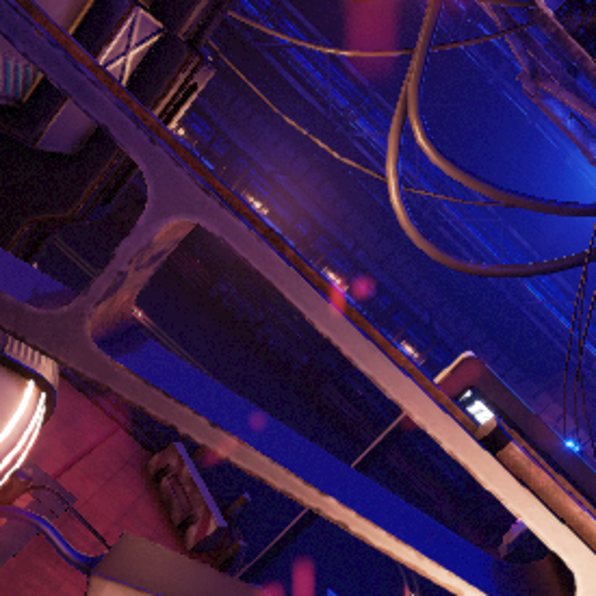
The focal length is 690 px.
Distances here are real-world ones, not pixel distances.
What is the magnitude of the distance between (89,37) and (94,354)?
2.47 meters

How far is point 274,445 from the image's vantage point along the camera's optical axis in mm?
1083

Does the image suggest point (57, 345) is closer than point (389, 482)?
Yes

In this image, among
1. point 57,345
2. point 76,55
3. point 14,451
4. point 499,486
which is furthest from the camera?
point 14,451

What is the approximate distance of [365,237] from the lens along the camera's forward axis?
105ft

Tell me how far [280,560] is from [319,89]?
20.2 metres

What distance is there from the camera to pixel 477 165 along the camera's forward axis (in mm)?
49188

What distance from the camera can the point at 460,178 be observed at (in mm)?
10085

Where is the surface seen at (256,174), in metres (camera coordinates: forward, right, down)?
(32.89, -1.79, -5.24)

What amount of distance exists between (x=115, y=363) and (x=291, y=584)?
54.3 feet

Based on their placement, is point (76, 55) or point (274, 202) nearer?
point (76, 55)

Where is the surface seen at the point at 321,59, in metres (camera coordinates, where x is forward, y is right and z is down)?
(31.15, 1.07, -9.56)

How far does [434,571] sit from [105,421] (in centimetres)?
1577

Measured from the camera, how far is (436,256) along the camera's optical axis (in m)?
10.4

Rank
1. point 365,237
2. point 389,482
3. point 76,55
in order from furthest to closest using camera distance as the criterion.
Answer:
point 365,237, point 389,482, point 76,55

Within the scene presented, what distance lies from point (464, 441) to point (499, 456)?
74mm

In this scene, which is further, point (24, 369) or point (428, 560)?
point (24, 369)

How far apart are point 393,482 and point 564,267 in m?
20.1

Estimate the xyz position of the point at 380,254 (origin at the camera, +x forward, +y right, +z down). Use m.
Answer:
(32.02, 3.77, -1.70)

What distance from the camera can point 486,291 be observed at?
102 ft

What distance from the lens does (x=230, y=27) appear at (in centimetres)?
3186

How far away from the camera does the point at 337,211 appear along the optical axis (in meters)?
32.1

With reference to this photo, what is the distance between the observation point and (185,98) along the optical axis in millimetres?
3841
